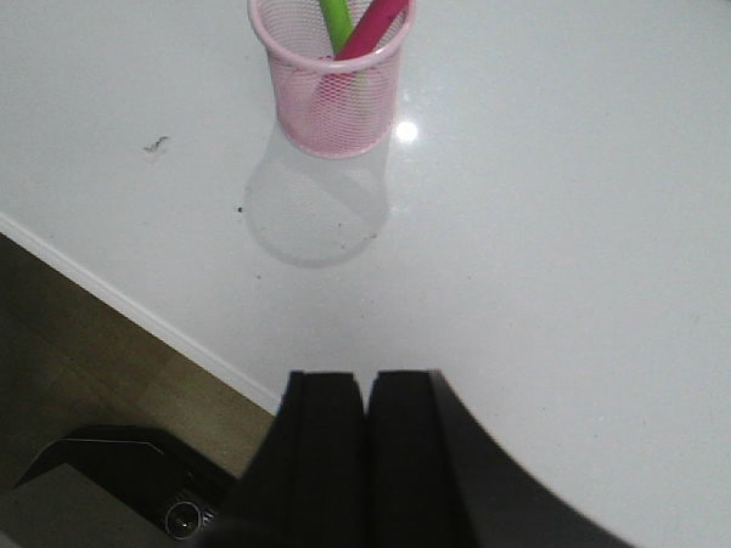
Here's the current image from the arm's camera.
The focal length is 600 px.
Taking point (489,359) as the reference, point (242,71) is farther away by 6.2 centimetres.
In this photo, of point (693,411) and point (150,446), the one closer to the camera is point (693,411).
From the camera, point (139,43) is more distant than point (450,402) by 32.0 centimetres.
